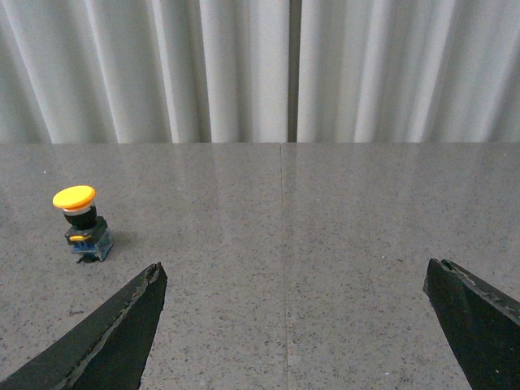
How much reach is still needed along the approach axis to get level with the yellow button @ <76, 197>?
I'd say 0.203 m.
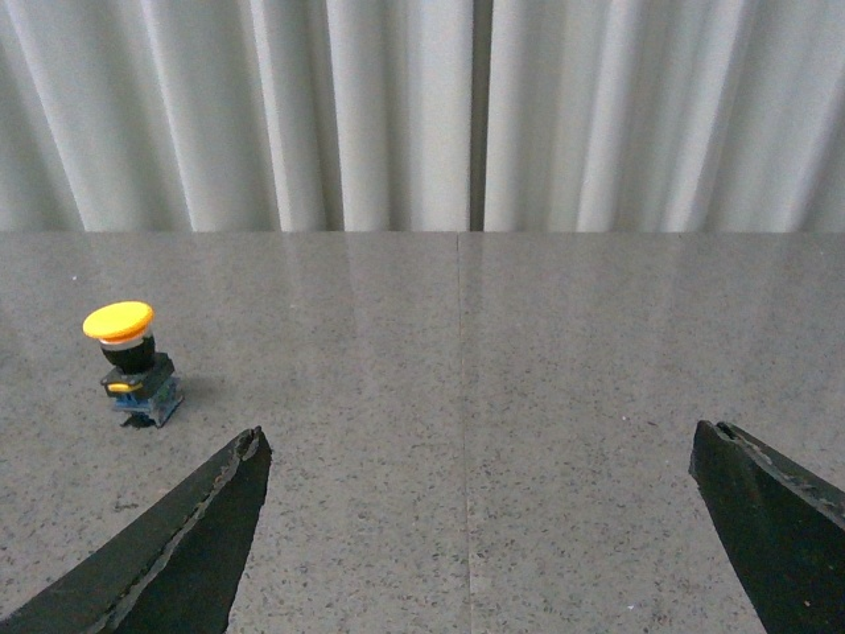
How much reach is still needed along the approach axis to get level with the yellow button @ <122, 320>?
I'd say 0.203 m.
